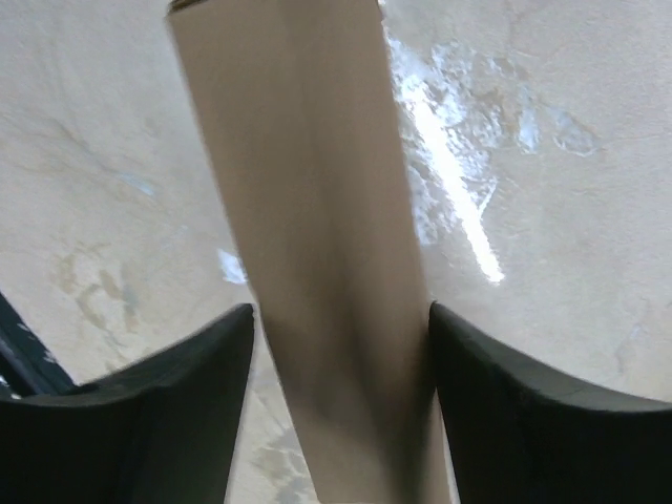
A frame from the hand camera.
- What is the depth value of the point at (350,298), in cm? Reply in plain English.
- It's roughly 12.3 centimeters from the lens.
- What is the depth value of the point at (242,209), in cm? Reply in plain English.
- It's roughly 12.3 centimeters from the lens.
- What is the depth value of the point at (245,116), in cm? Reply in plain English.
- It's roughly 11.2 centimeters from the lens.
